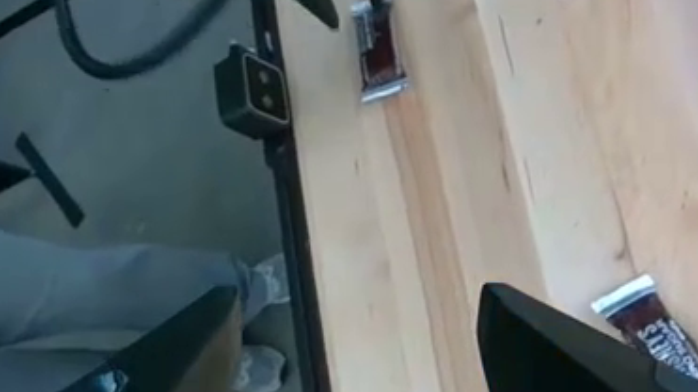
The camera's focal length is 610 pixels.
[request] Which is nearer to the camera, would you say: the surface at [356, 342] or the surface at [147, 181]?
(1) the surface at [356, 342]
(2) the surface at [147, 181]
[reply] (1) the surface at [356, 342]
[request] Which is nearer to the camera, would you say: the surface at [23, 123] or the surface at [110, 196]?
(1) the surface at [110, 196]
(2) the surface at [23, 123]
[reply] (1) the surface at [110, 196]
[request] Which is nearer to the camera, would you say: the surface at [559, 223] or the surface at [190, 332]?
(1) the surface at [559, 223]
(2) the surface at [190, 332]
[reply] (2) the surface at [190, 332]
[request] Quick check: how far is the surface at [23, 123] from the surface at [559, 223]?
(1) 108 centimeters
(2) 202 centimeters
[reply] (2) 202 centimeters
